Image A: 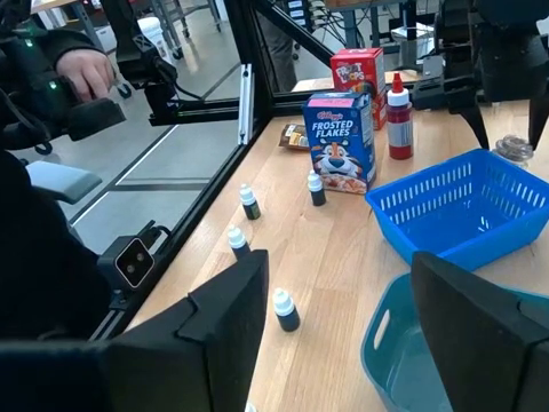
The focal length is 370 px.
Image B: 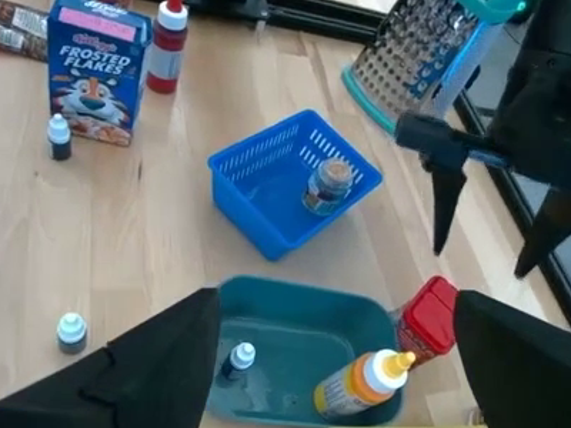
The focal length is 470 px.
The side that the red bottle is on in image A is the right.
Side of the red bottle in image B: left.
